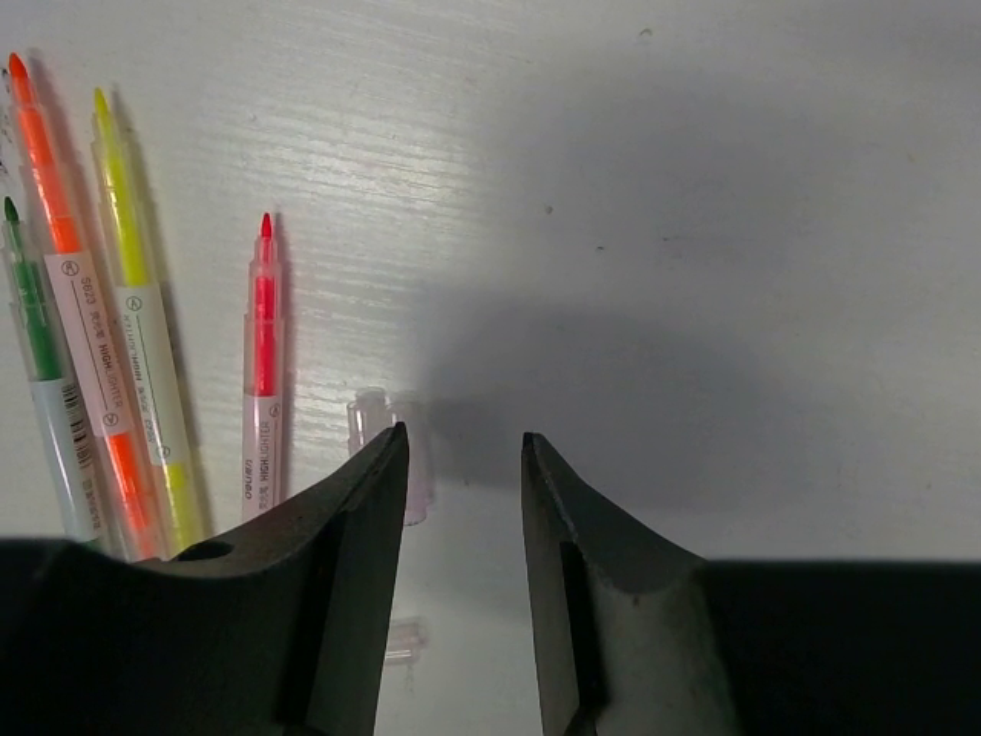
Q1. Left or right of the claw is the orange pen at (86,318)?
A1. left

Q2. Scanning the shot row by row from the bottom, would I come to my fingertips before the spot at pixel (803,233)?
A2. yes

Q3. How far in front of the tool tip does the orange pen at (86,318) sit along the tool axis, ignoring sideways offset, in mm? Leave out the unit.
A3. 25

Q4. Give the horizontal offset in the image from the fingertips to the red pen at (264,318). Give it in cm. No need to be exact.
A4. 5 left

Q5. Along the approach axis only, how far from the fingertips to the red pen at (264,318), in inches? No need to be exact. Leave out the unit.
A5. 1

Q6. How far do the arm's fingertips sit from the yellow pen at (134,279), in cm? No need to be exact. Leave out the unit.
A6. 9

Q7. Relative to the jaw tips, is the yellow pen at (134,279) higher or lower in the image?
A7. higher

